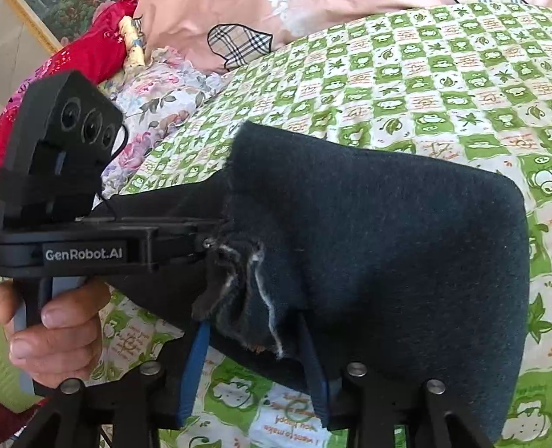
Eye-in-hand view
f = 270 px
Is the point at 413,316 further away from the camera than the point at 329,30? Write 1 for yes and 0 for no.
0
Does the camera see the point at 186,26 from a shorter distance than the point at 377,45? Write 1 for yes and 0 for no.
0
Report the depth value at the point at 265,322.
Approximately 10.9 centimeters
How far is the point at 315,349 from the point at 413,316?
Approximately 5.5 centimeters
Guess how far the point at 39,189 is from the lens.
Approximately 9.3 centimeters
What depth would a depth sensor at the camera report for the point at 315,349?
Approximately 8.9 centimeters
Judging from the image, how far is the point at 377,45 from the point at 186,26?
Approximately 46.7 centimeters
